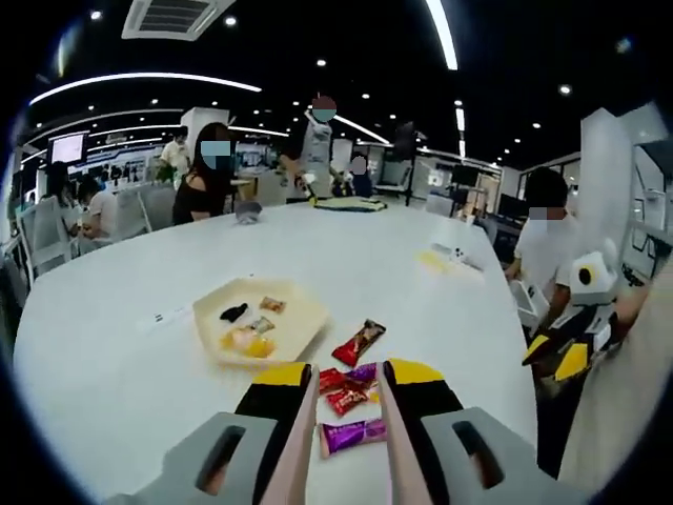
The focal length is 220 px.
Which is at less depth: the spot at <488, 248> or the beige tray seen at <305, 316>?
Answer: The beige tray seen at <305, 316>.
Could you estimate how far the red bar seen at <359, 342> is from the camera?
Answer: 30.4 centimeters.
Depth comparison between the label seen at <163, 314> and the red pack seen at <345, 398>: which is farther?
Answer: The label.
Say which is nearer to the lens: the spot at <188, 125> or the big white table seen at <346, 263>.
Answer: The big white table seen at <346, 263>.
